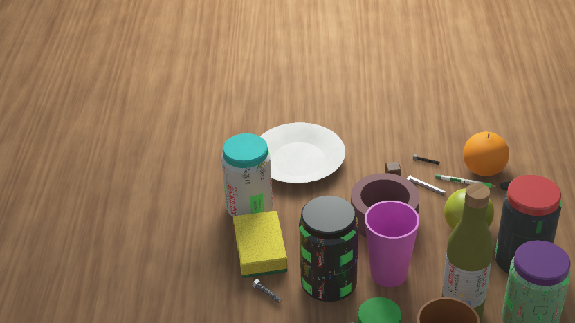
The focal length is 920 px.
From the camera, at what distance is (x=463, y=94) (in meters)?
1.700

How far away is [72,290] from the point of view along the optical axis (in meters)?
1.363

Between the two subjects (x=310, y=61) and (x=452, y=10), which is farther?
(x=452, y=10)

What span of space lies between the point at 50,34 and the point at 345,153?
716 mm

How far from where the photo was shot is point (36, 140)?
5.376ft

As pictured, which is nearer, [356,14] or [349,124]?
[349,124]

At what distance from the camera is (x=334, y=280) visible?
1294 mm

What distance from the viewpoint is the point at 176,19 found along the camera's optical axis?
1.932 m

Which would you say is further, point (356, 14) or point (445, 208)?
point (356, 14)

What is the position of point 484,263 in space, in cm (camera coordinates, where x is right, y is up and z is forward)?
(25.8, -13.3, 120.8)

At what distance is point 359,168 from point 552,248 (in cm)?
41.4

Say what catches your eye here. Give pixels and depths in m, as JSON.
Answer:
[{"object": "sponge", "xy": [260, 244], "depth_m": 1.380}, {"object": "bolt", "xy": [266, 290], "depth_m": 1.338}, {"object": "plate", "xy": [303, 152], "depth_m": 1.582}, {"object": "bottle", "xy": [470, 252], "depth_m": 1.194}]

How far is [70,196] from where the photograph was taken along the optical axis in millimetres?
1522

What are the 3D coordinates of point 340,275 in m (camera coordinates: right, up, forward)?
(0.075, -0.160, 1.291)

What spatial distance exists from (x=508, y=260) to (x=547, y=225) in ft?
0.293

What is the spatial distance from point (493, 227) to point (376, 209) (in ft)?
0.738

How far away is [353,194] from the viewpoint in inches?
56.36

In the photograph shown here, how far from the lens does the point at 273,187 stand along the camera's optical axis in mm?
1523
